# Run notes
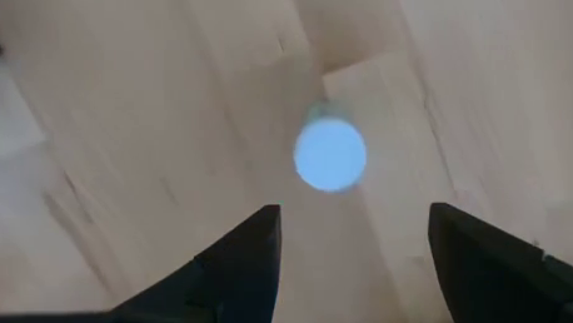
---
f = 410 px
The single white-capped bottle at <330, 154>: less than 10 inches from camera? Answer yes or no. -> yes
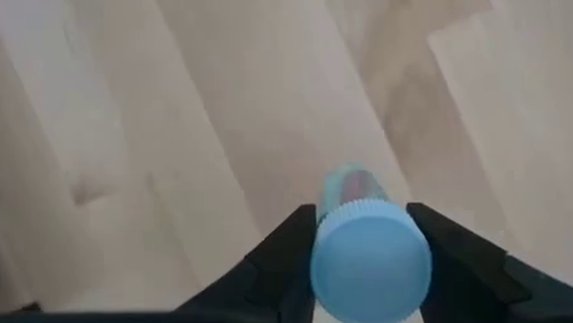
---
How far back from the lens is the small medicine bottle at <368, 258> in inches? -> around 3 inches
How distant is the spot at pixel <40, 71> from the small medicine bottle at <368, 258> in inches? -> around 10 inches
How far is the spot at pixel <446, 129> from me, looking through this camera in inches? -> around 9 inches
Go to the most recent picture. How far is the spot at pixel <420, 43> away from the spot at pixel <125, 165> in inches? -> around 8 inches
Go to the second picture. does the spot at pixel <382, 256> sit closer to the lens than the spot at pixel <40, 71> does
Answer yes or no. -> yes
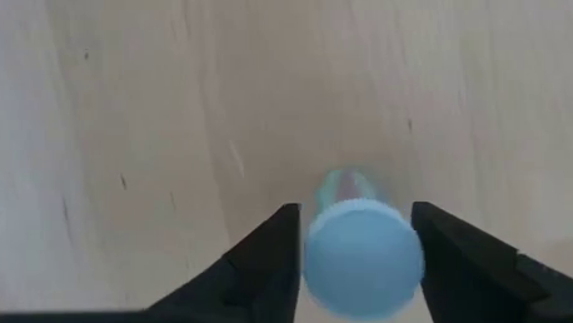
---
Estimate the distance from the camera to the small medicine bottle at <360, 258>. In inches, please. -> around 3 inches
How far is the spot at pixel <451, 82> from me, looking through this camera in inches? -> around 5 inches
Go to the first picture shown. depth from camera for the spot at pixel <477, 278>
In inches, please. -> around 3 inches
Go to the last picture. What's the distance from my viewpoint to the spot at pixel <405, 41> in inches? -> around 5 inches
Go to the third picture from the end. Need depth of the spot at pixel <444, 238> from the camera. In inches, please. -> around 4 inches
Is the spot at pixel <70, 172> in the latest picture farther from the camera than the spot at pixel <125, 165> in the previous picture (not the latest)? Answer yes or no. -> no
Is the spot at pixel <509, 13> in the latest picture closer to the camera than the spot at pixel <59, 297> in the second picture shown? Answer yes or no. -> yes
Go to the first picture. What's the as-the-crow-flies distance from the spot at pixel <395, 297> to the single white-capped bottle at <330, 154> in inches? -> around 5 inches
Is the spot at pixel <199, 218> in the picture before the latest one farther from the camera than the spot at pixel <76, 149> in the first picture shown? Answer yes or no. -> yes
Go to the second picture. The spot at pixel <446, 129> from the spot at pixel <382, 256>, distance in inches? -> around 7 inches
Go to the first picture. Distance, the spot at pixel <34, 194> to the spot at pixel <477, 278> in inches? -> around 9 inches
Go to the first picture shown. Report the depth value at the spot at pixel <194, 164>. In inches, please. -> around 8 inches
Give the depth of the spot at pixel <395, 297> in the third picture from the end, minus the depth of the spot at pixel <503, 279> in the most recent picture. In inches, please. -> 7 inches
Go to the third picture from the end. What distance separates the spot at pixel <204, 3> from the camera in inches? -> around 8 inches
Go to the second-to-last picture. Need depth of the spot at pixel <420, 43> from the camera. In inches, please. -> around 9 inches
